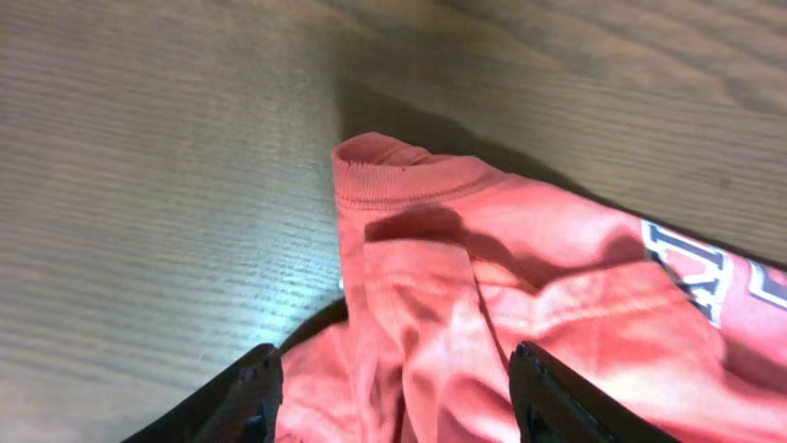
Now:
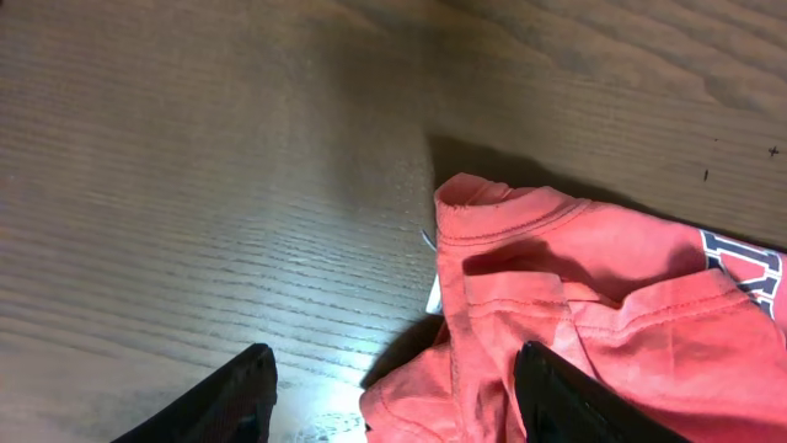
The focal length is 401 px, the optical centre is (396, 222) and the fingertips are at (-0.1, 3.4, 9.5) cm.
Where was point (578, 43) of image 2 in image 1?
[587, 44]
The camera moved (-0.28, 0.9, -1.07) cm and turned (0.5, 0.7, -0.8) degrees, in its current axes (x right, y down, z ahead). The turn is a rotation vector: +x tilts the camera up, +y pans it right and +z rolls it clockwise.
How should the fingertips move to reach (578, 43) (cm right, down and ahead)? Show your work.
Match in image 1: (587, 44)
Lens distortion: small
Without the rotation = (587, 44) rotated by (-0.5, -0.7, 0.8) degrees = (583, 52)
Disparity in y = 52 − 43 = 9 px, too small to triangulate
Depth by eye ≈ 19.4 cm
Right of the camera = (x − centre x) × depth / focal length = (578 − 396) × 19.4 / 401 = 8.8 cm
Down from the camera = (y − centre y) × depth / focal length = (43 − 222) × 19.4 / 401 = -8.7 cm
Offset = (right, down, depth) − fingertips = (8.8, -8.7, 19.4) − (-0.1, 3.4, 9.5) = (8.9, -12.1, 9.9) cm
Between the fingers? no
